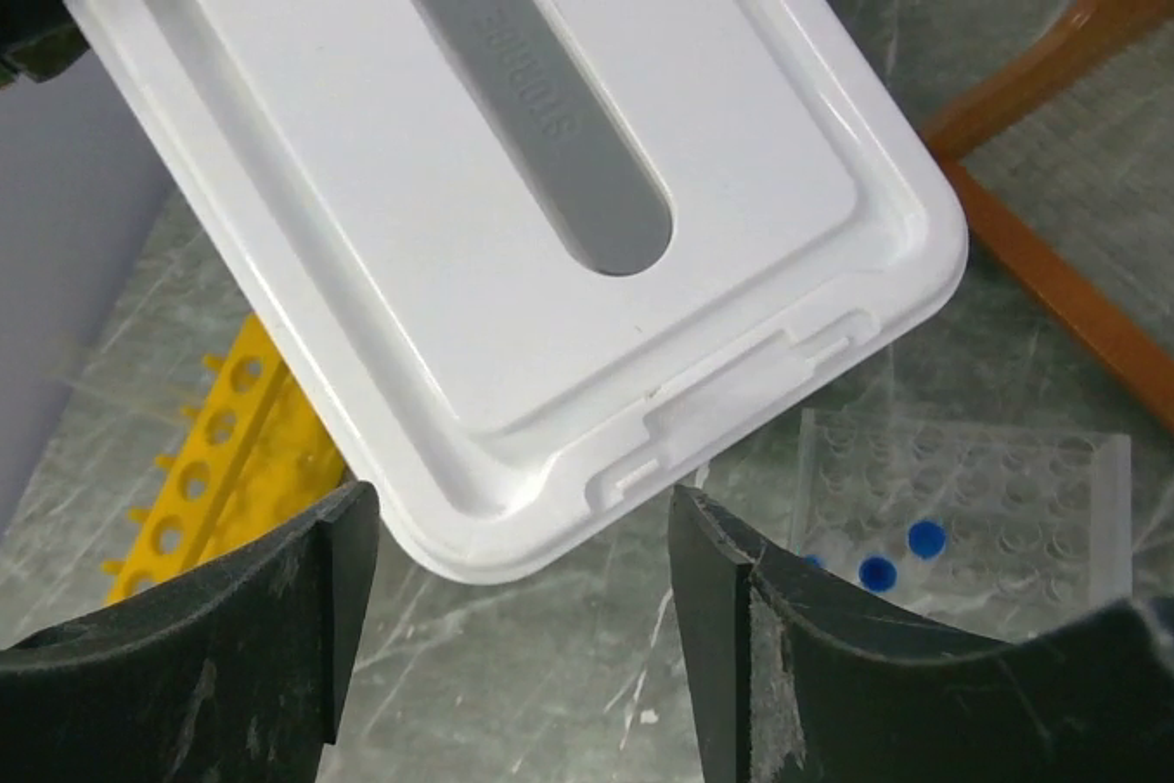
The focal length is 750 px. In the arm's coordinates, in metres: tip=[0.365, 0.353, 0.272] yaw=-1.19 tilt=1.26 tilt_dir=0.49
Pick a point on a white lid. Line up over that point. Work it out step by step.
White lid: pixel (437, 155)
Where the gripper would land: (717, 627)
Offset right in the picture ~ -0.044 m
Offset up in the picture ~ 0.124 m
Picture right, in the arm's axes = (cos(yaw), sin(yaw)) = (cos(-1.19), sin(-1.19)) = (0.372, -0.928)
Picture up, in the arm's axes = (-sin(yaw), cos(yaw)) = (0.928, 0.372)
Move = offset right * picture right + offset up * picture up = -0.044 * (0.372, -0.928) + 0.124 * (0.928, 0.372) = (0.099, 0.087) m
New position = tip + move = (0.365, 0.353) + (0.099, 0.087) = (0.464, 0.440) m
Length of the move = sqrt(0.099**2 + 0.087**2) = 0.132 m
Lined up already (within 0.02 m)? 0.132 >= 0.02, so no
